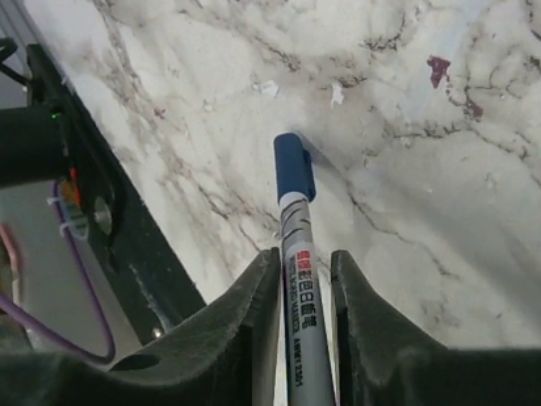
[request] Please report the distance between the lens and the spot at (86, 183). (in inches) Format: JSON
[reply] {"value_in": 16.9}
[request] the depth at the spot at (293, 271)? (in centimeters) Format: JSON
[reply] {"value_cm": 13.8}
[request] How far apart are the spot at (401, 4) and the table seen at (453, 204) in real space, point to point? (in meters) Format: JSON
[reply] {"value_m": 0.065}
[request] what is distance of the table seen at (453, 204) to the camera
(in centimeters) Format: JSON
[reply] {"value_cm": 15.8}
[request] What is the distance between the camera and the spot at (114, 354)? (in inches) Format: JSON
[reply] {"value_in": 19.6}
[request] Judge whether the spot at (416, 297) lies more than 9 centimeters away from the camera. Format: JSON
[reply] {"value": true}
